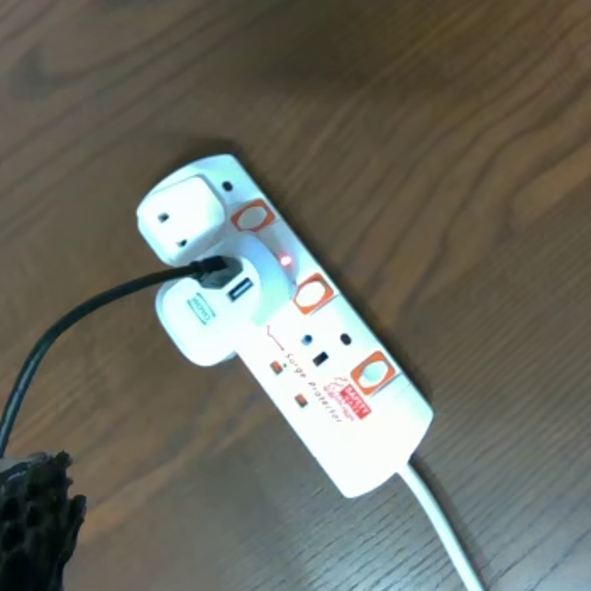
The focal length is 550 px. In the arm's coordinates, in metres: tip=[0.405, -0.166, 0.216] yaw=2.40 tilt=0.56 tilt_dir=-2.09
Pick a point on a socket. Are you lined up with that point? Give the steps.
Socket: pixel (293, 336)
Going straight down, the gripper lands at: (376, 391)
Offset right in the picture ≈ -0.045 m
Offset up in the picture ≈ 0.030 m
Picture right, in the arm's axes = (cos(yaw), sin(yaw)) = (cos(2.40), sin(2.40)) = (-0.737, 0.675)
Picture up, in the arm's axes = (-sin(yaw), cos(yaw)) = (-0.675, -0.737)
Move = offset right · picture right + offset up · picture up = -0.045 · (-0.737, 0.675) + 0.030 · (-0.675, -0.737) = (0.013, -0.052) m
Target = tip + move = (0.405, -0.166) + (0.013, -0.052) = (0.418, -0.218) m
Distance to move = √(0.013² + (-0.052)²) = 0.054 m
Lined up (within 0.02 m)? 0.054 ≥ 0.02, so no
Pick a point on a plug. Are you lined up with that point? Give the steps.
Plug: pixel (200, 312)
Going straight down, the gripper lands at: (376, 391)
Offset right in the picture ≈ -0.086 m
Offset up in the picture ≈ 0.041 m
Picture right, in the arm's axes = (cos(yaw), sin(yaw)) = (cos(2.40), sin(2.40)) = (-0.737, 0.675)
Picture up, in the arm's axes = (-sin(yaw), cos(yaw)) = (-0.675, -0.737)
Move = offset right · picture right + offset up · picture up = -0.086 · (-0.737, 0.675) + 0.041 · (-0.675, -0.737) = (0.036, -0.088) m
Target = tip + move = (0.405, -0.166) + (0.036, -0.088) = (0.441, -0.254) m
Distance to move = √(0.036² + (-0.088)²) = 0.095 m
Lined up (within 0.02 m)? 0.095 ≥ 0.02, so no
